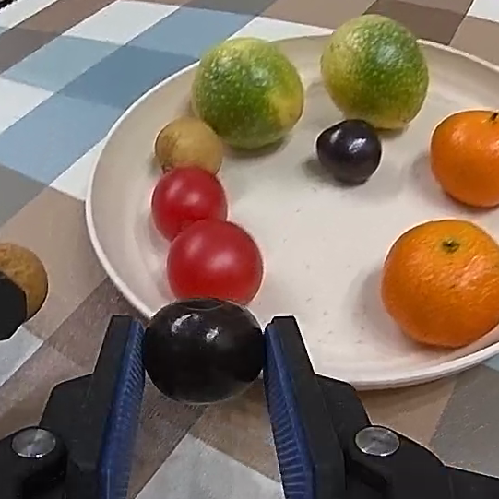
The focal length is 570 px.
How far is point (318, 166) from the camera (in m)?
0.242
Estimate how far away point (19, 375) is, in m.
0.188
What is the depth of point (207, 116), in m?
0.242
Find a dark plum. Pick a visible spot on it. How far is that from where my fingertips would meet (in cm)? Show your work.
Where the fingertips would meet: at (206, 353), depth ≈ 12.9 cm
Dark plum: at (201, 353), depth ≈ 11.3 cm
Ahead = object depth − fingertip depth = 11.3 − 12.9 = -1.6 cm
Right of the fingertips ≈ -0.1 cm
Down from the fingertips ≈ -0.4 cm
Distance = √(ahead² + right² + down²) = √((-1.6)² + (-0.1)² + (-0.4)²) = 1.7 cm
